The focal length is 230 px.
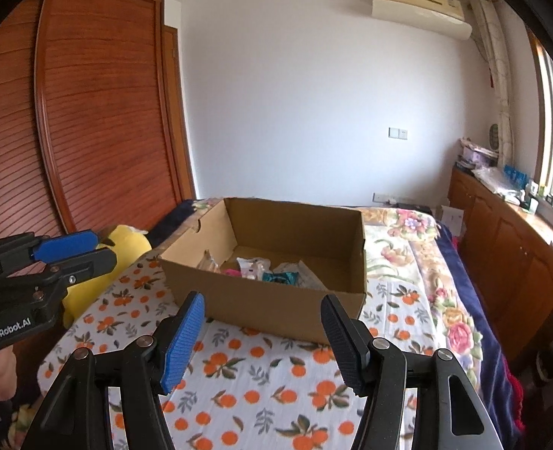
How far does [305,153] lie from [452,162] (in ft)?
4.559

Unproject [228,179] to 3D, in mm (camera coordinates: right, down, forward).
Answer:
(-480, -453, 2265)

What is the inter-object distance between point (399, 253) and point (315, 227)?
0.676 meters

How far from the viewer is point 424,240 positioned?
1008mm

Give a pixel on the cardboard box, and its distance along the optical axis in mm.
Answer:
(268, 306), 302 mm

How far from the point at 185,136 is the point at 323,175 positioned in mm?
1373

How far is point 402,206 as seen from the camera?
1912 millimetres

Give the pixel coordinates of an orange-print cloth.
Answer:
(268, 383)

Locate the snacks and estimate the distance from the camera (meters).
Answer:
[264, 267], 0.468 meters

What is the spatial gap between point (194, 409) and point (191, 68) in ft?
7.975

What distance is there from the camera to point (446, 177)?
1695 millimetres

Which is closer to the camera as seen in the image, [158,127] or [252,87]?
[158,127]

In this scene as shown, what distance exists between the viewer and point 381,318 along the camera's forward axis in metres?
0.355

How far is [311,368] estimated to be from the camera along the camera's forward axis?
0.942 feet

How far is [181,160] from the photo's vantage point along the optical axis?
6.702 feet

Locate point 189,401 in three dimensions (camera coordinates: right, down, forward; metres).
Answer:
(-0.115, 0.239, 0.233)

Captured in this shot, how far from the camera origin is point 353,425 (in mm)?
201

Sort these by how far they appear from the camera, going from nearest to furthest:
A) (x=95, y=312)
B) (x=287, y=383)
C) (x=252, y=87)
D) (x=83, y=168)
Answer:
(x=287, y=383)
(x=95, y=312)
(x=83, y=168)
(x=252, y=87)

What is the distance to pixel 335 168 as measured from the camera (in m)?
1.970
